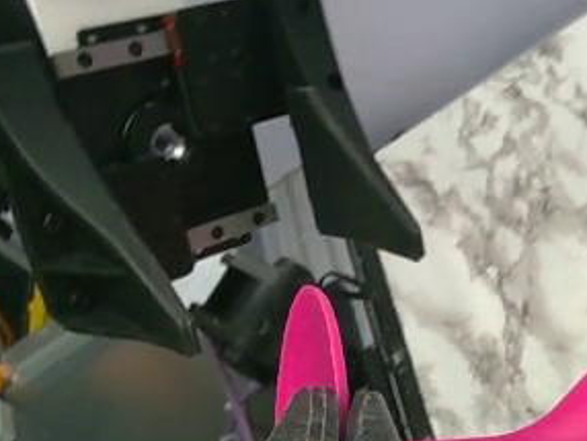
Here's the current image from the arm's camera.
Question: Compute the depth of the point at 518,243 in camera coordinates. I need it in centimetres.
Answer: 64.7 centimetres

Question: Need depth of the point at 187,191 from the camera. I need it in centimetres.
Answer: 33.9 centimetres

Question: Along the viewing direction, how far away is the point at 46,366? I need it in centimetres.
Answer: 98.5 centimetres

